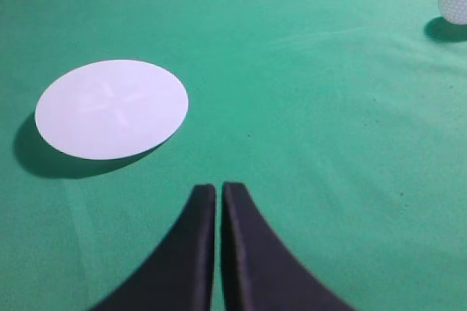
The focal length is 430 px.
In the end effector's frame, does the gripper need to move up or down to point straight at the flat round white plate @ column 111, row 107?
Down.
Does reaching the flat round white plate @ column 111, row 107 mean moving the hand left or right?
Left.
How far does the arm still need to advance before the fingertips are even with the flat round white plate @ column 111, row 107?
8.5 in.
